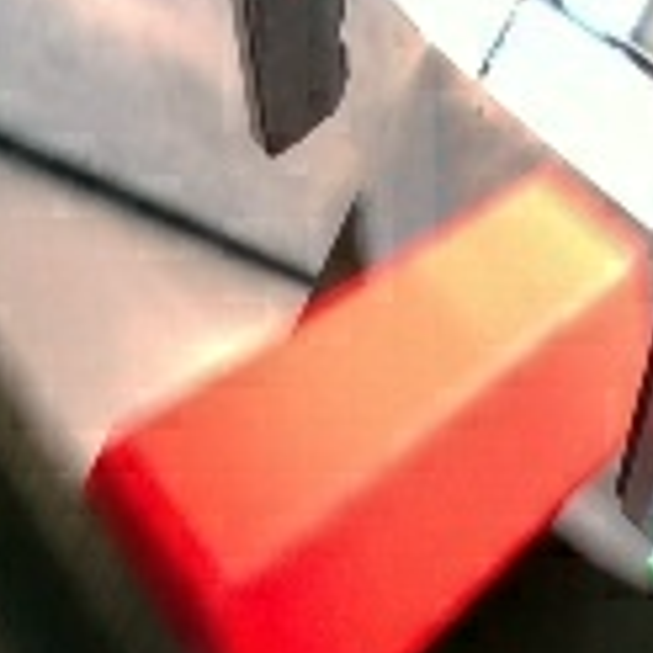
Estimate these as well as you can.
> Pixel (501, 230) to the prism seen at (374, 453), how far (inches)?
2.1in.
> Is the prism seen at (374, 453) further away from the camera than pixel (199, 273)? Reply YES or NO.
NO.
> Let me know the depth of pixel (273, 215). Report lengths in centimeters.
47.8cm.
